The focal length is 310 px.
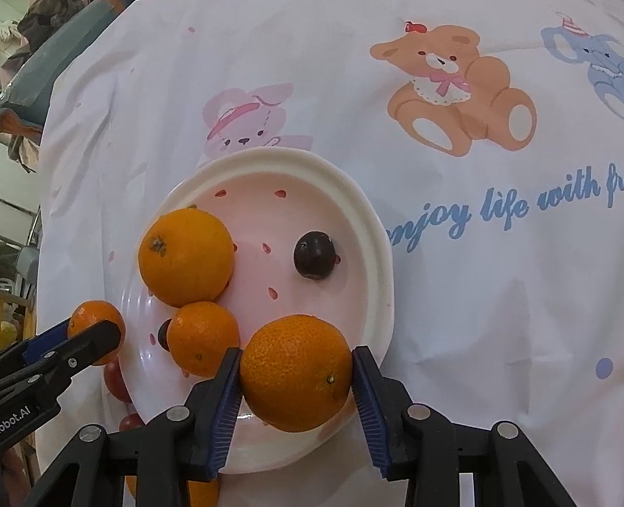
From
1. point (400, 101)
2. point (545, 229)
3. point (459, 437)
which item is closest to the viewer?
point (459, 437)

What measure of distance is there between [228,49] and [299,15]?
0.090 m

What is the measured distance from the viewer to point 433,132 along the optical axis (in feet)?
0.555

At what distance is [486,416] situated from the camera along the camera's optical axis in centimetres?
11.4

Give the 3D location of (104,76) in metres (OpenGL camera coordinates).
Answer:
(-0.339, 0.308, -0.364)

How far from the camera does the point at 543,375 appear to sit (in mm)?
109

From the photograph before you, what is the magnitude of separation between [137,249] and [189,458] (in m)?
0.193

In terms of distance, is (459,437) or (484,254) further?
(484,254)

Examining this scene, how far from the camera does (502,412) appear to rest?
11.2 centimetres

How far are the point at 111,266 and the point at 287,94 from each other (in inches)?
8.47

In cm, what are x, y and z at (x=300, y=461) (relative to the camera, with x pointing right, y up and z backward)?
(-0.5, -11.1, -13.7)

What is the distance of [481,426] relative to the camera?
4.48 inches

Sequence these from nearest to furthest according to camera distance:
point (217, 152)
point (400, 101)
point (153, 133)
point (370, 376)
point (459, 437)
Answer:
point (459, 437)
point (370, 376)
point (400, 101)
point (217, 152)
point (153, 133)

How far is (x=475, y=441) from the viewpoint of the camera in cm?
6.4

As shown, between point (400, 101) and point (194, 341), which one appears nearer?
point (194, 341)

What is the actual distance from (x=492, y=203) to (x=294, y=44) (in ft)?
0.778

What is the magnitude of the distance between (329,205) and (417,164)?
57 millimetres

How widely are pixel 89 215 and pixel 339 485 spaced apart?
1.117ft

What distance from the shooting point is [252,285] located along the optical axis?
0.191 meters

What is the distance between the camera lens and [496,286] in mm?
130

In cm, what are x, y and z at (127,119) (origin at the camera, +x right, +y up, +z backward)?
(-23.6, 18.1, -32.0)

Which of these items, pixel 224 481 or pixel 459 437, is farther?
pixel 224 481

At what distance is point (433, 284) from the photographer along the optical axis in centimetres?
14.0
